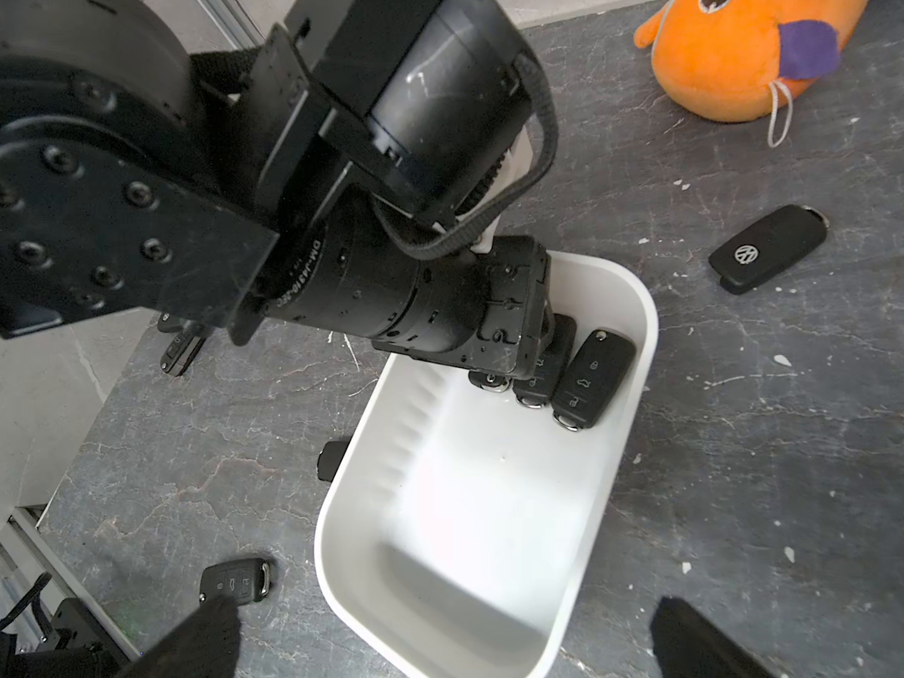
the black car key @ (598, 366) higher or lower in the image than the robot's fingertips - higher
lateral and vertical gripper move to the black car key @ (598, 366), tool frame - 9.7 centimetres to the right, 3.7 centimetres down
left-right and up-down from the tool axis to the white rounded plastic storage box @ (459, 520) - 0.4 centimetres to the right, 13.7 centimetres down
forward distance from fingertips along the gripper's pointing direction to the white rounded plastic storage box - 16.6 centimetres
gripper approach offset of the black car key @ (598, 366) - 19.5 centimetres
